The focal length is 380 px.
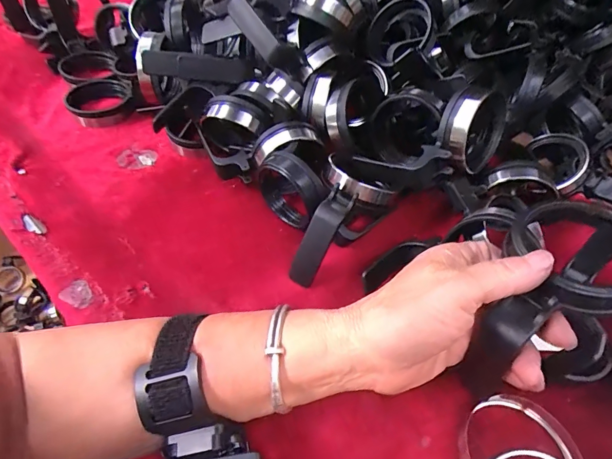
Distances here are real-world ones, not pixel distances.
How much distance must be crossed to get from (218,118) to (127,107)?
17.6 centimetres

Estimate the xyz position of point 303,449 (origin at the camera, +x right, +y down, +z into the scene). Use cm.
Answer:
(-0.1, 14.0, 23.9)

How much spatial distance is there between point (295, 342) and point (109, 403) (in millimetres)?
100

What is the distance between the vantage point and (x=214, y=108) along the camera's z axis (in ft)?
1.149

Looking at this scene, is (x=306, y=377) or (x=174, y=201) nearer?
(x=306, y=377)

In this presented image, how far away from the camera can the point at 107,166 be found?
0.398m

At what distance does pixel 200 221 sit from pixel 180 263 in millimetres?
48

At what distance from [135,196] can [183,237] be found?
0.074m

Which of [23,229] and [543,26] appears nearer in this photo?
[23,229]

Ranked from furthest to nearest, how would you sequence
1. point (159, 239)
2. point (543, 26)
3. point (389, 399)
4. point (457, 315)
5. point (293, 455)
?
point (543, 26), point (159, 239), point (389, 399), point (293, 455), point (457, 315)

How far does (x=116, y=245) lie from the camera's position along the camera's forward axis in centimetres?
33.3

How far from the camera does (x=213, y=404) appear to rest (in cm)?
19.4

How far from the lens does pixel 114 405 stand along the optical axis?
194 millimetres

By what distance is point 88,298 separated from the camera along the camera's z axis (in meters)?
0.294

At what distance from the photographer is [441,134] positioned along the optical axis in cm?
31.2

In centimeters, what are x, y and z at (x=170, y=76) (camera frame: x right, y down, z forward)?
(-14.0, -15.9, 39.0)

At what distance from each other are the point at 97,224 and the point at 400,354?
0.297m

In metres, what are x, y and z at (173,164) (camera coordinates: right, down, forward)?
(-0.142, -0.069, 0.403)

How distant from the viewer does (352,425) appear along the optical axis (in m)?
0.248

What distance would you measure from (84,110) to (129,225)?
0.607ft

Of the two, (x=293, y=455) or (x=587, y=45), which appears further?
(x=587, y=45)

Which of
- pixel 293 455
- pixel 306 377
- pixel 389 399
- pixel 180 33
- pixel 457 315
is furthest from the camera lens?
pixel 180 33

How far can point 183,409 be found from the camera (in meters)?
0.189
